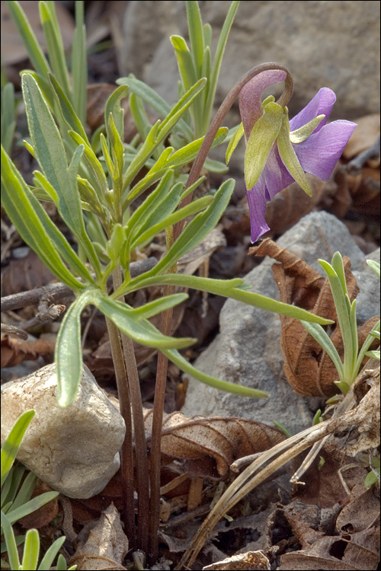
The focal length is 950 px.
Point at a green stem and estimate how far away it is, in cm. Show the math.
Location: (158, 418)
Edges: (152, 562), (170, 226)
Apparent size = sqrt((170 - 152)^2 + (562 - 226)^2) = 336 px
Real size: about 4.6 cm
Depth = focal length * real size / apparent size = 950 * 4.6 / 336 = 13.0 cm
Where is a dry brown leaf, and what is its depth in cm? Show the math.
Location: (293, 334)
Edges: (289, 252), (319, 395)
Apparent size = sqrt((319 - 289)^2 + (395 - 252)^2) = 146 px
Real size: about 2.3 cm
Depth = focal length * real size / apparent size = 950 * 2.3 / 146 = 15.0 cm
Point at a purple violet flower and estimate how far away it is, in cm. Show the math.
Location: (285, 145)
Edges: (251, 239), (321, 88)
Apparent size = sqrt((321 - 251)^2 + (239 - 88)^2) = 166 px
Real size: about 2.2 cm
Depth = focal length * real size / apparent size = 950 * 2.2 / 166 = 12.6 cm
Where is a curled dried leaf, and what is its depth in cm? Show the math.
Location: (212, 441)
Edges: (148, 438), (282, 439)
Apparent size = sqrt((282 - 148)^2 + (439 - 438)^2) = 134 px
Real size: about 2.0 cm
Depth = focal length * real size / apparent size = 950 * 2.0 / 134 = 14.2 cm
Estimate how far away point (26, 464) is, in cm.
12.6
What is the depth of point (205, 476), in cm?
13.9
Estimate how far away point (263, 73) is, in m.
0.126
